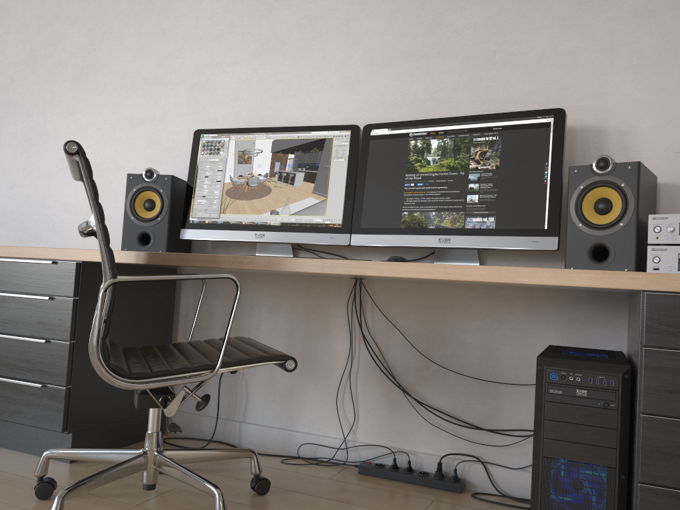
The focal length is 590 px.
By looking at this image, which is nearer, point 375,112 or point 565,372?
point 565,372

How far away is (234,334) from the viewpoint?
8.17 ft

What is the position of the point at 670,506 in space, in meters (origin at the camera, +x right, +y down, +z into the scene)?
(0.73, 0.56, 1.32)

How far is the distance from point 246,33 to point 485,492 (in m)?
2.06

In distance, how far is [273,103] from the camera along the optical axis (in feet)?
8.19

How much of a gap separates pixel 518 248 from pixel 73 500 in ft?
5.06

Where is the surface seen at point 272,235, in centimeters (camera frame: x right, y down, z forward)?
(-26, -7, 226)

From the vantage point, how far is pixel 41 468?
68.2 inches

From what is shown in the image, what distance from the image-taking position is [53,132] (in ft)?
9.82

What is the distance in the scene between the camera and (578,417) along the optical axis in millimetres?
1437

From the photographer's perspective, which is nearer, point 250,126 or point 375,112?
point 375,112

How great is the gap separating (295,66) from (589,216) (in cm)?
134

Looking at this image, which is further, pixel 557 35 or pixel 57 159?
pixel 57 159

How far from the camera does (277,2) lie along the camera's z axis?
253 cm

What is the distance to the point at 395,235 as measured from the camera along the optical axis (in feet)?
6.83

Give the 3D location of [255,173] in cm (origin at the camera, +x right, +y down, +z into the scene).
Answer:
(-33, -32, 233)

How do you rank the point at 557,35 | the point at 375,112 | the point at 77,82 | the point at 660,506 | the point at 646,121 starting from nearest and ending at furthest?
the point at 660,506 < the point at 646,121 < the point at 557,35 < the point at 375,112 < the point at 77,82

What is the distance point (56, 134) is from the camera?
2985 mm

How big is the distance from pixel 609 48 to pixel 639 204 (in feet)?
2.11

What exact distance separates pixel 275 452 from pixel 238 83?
1.55 metres

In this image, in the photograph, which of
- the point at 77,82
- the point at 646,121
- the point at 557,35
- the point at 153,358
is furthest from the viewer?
the point at 77,82

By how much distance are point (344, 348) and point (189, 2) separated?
172cm

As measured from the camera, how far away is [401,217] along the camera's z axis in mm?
2085
